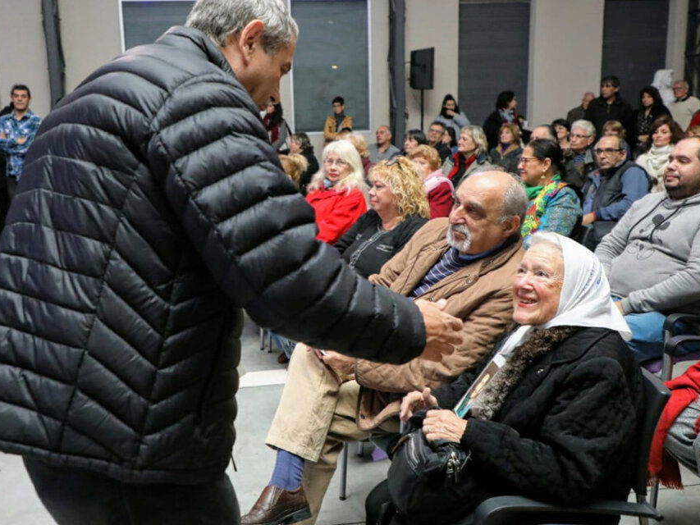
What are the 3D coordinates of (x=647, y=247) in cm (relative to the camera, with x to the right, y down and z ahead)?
(140, -7, 361)

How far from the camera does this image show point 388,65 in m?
11.7

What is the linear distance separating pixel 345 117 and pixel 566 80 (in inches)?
151

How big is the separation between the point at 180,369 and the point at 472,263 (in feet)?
5.26

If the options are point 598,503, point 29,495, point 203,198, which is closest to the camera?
point 203,198

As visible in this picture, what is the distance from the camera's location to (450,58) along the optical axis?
11867 mm

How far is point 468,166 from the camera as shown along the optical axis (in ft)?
24.6

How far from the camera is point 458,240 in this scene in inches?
106

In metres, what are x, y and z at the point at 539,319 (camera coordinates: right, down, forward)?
(0.52, 0.16, 2.10)

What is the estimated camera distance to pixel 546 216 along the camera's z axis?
454 centimetres

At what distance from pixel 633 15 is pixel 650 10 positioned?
0.28m

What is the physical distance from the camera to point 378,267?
11.9 ft

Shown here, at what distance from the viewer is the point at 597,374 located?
1.85 m

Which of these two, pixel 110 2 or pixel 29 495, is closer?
pixel 29 495

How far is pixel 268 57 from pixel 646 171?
494 cm

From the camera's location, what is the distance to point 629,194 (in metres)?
5.36

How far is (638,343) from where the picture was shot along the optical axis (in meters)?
3.31

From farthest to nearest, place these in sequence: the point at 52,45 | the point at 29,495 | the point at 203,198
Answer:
the point at 52,45 > the point at 29,495 > the point at 203,198

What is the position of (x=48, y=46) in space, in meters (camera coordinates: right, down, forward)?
(-4.11, -2.94, 10.57)

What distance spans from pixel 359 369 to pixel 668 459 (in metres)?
1.07

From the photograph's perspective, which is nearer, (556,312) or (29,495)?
(556,312)

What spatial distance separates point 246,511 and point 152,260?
1.92m

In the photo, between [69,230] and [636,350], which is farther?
[636,350]
